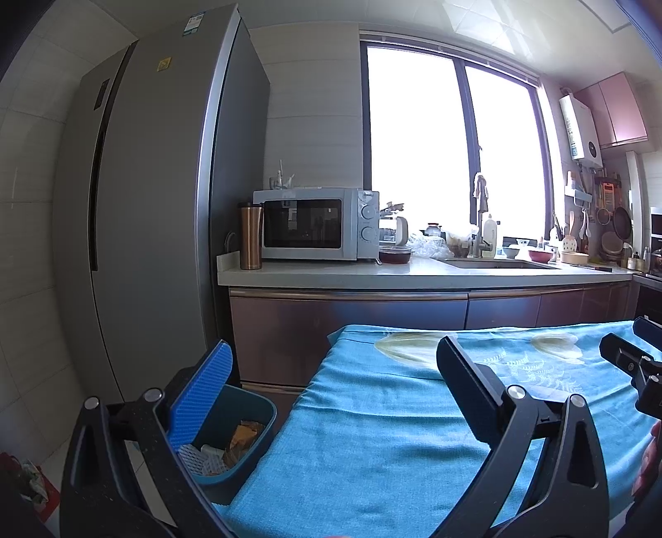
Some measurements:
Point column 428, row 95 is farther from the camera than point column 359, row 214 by 36.5 cm.
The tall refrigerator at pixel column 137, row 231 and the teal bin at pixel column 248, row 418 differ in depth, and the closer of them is the teal bin.
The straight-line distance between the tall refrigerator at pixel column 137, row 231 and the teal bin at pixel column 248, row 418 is 61.0 cm.
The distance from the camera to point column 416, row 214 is 133.0 cm.
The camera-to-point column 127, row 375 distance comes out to 66.0 cm.
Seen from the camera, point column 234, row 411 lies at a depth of 36.1 cm.
